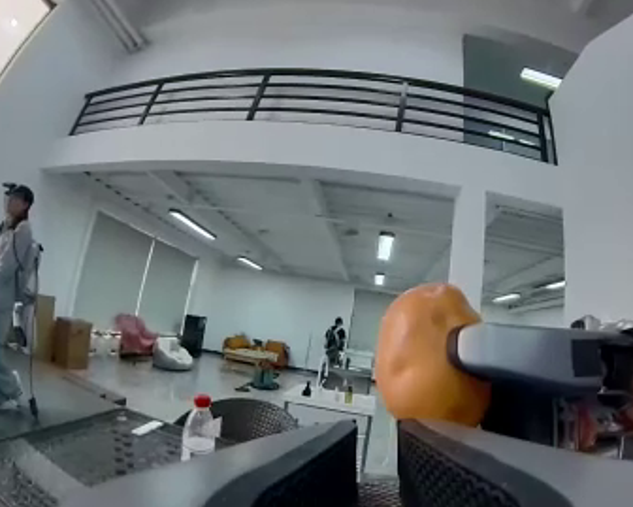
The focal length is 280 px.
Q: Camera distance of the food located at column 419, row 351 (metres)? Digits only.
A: 0.14
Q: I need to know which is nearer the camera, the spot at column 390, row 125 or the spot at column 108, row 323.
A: spot at column 390, row 125
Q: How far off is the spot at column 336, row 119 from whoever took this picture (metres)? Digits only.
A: 2.76
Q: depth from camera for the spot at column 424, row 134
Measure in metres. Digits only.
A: 2.57
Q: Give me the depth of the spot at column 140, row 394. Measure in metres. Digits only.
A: 3.30
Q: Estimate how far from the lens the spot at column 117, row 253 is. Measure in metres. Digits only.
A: 4.90
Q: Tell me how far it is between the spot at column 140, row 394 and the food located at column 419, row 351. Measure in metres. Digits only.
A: 4.34
